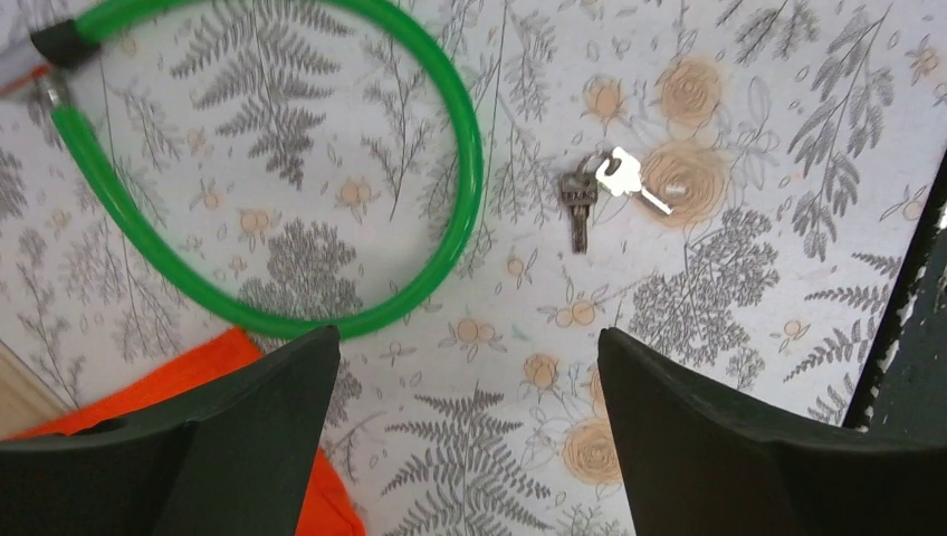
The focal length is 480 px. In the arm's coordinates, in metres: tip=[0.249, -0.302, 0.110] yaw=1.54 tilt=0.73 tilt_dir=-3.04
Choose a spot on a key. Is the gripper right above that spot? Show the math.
Key: at (576, 183)
Where the gripper would land: (494, 279)
Error right in the image: about 0.040 m
Error up in the image: about 0.049 m
Image right, in the arm's axes = (cos(yaw), sin(yaw)) = (cos(1.54), sin(1.54)) = (0.031, 1.000)
Image up, in the arm's axes = (-sin(yaw), cos(yaw)) = (-1.000, 0.031)
Move = error right * image right + error up * image up = 0.040 * (0.031, 1.000) + 0.049 * (-1.000, 0.031) = (-0.048, 0.042) m
Goal = tip + move = (0.249, -0.302) + (-0.048, 0.042) = (0.201, -0.260) m
Length of the move = sqrt((-0.048)^2 + 0.042^2) = 0.064 m
Lined up (within 0.02 m)? 0.064 >= 0.02, so no
